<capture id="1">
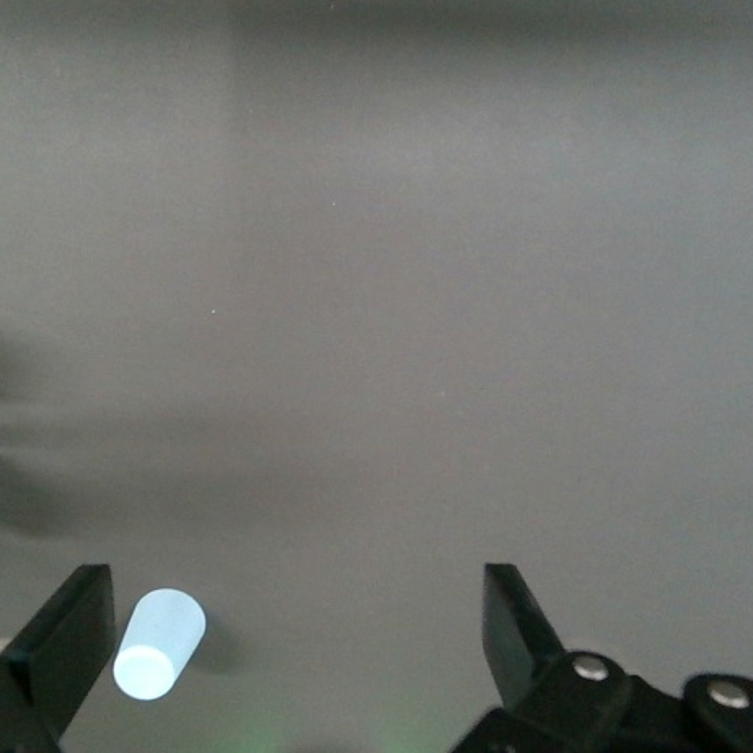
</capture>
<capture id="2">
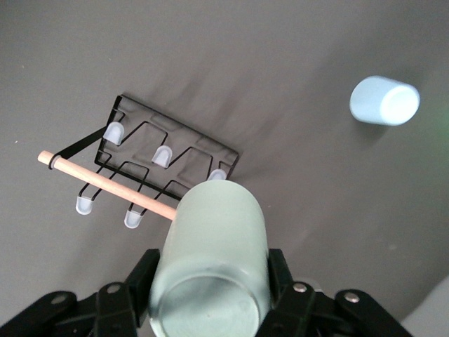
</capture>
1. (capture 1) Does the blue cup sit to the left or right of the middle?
left
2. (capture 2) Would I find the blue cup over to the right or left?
right
